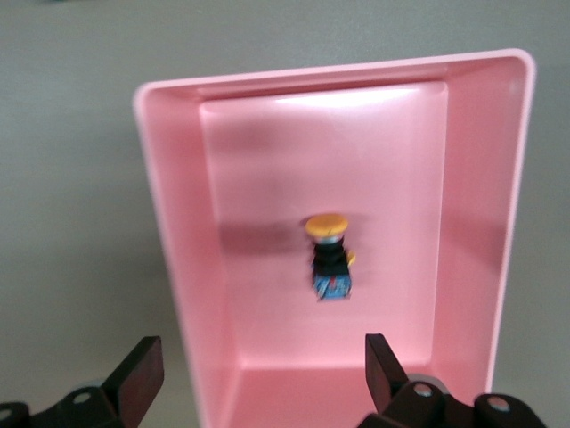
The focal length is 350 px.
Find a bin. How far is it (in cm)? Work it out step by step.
Pixel: (170, 241)
Endpoints: (167, 262), (512, 231)
Size in the image = √((512 − 167)² + (262 − 231)²) = 346 px
Real size ≈ 25.1 cm
Depth = focal length × real size / size in the image = 350 × 25.1 / 346 = 25.4 cm
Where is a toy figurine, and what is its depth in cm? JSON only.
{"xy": [329, 256], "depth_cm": 32.8}
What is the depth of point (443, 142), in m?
0.312
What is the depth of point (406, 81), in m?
0.292
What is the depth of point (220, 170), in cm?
33.3
